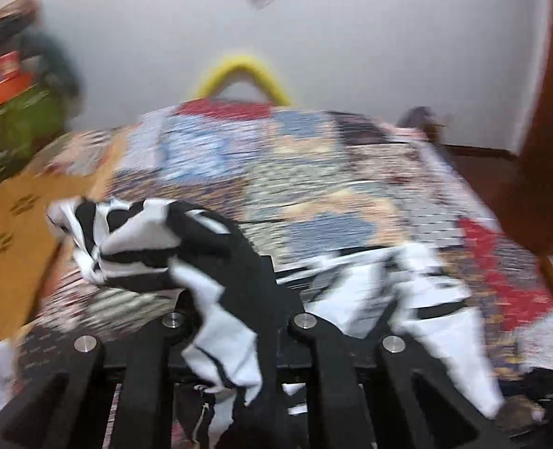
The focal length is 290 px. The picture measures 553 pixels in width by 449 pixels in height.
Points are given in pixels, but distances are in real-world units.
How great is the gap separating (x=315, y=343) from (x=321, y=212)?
15.70 inches

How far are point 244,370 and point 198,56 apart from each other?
1435mm

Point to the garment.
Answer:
(192, 266)

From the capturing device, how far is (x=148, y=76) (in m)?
1.202

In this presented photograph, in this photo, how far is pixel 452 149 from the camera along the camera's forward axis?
1.680m

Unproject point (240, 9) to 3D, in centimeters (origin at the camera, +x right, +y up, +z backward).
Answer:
(-13.5, 97.1, -103.6)

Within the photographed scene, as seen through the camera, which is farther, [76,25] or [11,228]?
[76,25]

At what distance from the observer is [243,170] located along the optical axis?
1.807 ft

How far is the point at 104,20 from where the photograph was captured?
949 millimetres

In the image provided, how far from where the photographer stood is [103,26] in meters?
0.969

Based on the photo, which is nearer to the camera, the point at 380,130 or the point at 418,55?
the point at 380,130

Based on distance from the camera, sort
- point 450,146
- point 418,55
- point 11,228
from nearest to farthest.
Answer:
point 11,228
point 418,55
point 450,146

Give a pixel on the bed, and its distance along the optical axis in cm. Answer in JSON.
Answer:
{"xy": [333, 181], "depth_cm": 50.9}

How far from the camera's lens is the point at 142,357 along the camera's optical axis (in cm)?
6.1

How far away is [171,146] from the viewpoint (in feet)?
1.877

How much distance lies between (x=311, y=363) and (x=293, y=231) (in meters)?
0.367

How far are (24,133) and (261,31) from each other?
4.015 ft

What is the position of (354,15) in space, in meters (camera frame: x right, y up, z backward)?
(0.417, 0.985, -1.089)

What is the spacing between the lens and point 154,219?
0.076 meters
